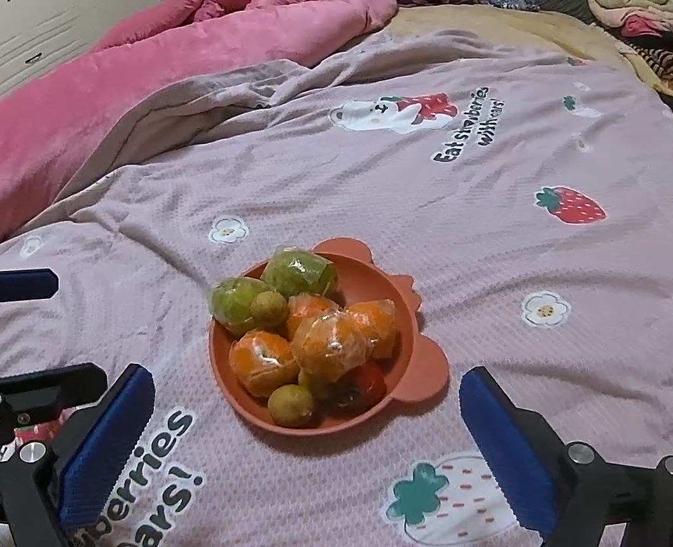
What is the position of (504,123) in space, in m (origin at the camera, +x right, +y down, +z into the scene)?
(0.220, -0.190, 0.445)

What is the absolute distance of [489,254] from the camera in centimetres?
28.6

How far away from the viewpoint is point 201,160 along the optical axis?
0.423 m

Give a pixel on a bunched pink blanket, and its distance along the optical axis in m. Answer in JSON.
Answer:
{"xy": [158, 69], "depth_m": 0.480}

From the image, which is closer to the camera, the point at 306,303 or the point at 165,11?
the point at 306,303

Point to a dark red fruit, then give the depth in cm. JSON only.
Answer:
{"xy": [364, 385], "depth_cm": 20.8}

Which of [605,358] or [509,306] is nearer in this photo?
[605,358]

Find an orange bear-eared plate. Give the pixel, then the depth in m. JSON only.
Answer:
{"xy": [413, 373], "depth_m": 0.214}

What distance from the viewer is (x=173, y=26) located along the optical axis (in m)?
1.198

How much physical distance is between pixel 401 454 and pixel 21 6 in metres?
2.694

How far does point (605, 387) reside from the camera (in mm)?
198

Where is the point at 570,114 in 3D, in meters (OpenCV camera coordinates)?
(0.349, -0.228, 0.465)

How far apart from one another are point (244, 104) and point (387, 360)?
424 millimetres

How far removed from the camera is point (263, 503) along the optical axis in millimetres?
189

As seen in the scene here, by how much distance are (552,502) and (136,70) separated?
25.19 inches

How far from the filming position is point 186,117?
462mm

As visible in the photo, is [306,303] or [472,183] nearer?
[306,303]

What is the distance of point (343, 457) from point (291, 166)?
29.2 cm

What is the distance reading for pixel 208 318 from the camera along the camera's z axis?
11.14 inches

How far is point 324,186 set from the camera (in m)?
0.364
